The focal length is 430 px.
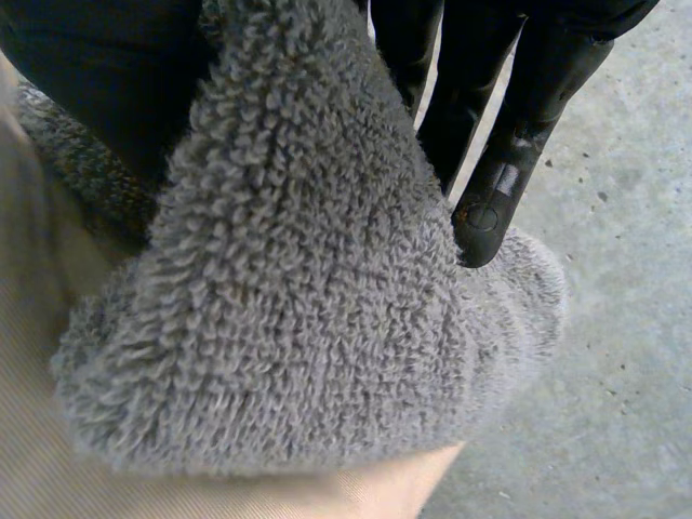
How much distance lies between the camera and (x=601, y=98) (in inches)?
18.80

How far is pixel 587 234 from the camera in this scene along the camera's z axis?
0.518 meters

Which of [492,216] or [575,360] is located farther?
[575,360]

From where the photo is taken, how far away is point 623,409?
56.4 cm

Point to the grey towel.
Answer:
(304, 325)

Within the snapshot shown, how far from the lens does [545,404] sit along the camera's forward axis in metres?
0.591

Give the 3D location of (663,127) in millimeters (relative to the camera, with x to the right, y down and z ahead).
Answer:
(357, -144, 469)

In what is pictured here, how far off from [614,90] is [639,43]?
4.9cm

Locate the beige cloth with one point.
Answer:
(42, 423)

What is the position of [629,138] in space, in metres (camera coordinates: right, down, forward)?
(0.328, -0.133, 0.480)

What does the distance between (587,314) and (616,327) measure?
39 mm

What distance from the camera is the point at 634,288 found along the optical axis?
52.1 cm

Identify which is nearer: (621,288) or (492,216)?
(492,216)

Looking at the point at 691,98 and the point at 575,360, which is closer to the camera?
the point at 691,98

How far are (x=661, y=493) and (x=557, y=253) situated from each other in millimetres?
373

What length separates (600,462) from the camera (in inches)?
23.31

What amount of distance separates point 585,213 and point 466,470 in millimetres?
421

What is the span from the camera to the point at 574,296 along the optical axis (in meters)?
0.542

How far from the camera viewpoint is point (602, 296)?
0.533 metres
